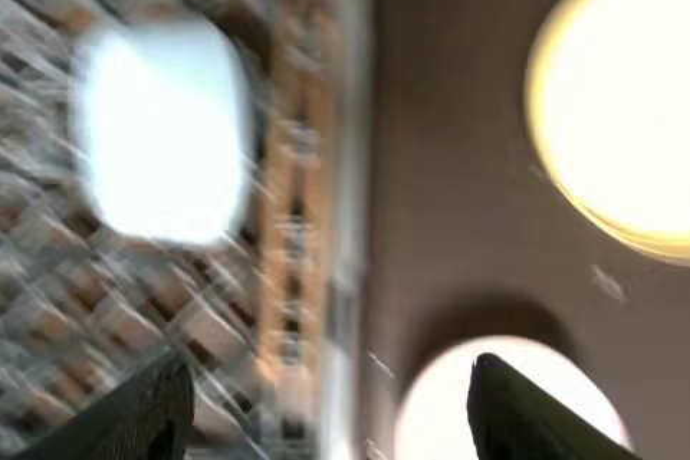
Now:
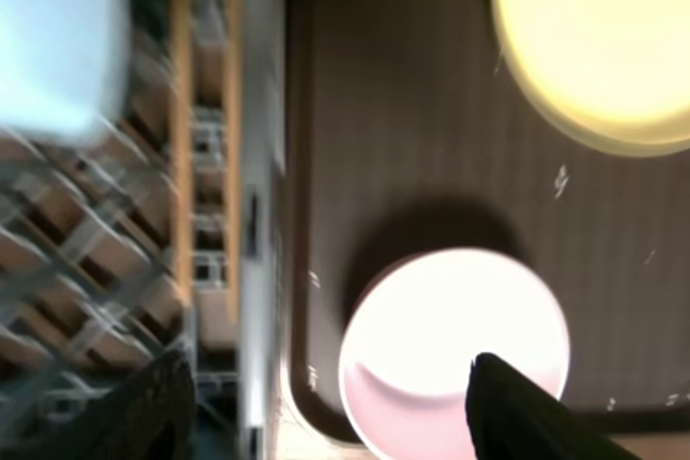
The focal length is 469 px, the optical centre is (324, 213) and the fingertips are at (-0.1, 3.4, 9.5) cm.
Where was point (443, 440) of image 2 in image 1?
out of view
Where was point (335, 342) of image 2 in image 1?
[393, 417]
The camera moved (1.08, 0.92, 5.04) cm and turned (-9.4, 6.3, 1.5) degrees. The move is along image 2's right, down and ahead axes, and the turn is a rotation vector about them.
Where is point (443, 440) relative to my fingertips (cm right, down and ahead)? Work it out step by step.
In image 1: out of view, so can't triangulate
Depth ≈ 26.4 cm
Right of the camera ≈ 6.8 cm
Down from the camera ≈ 12.9 cm
Offset = (right, down, depth) - fingertips = (6.8, 12.9, 26.4) - (-0.1, 3.4, 9.5) = (6.9, 9.5, 16.9) cm
If I closed now, would that point be between the fingertips? no
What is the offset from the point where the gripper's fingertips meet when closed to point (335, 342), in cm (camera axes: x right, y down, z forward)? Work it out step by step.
In image 1: (393, 417)
Lens distortion: small, but the parallax is too slight for a reliable depth
Depth ≈ 27.2 cm
Right of the camera = (x - centre x) × depth / focal length = (335 - 324) × 27.2 / 469 = 0.6 cm
Down from the camera = (y - centre y) × depth / focal length = (342 - 213) × 27.2 / 469 = 7.5 cm
Offset = (right, down, depth) - fingertips = (0.6, 7.5, 27.2) - (-0.1, 3.4, 9.5) = (0.7, 4.1, 17.7) cm
If I closed now, would that point be between the fingertips? no
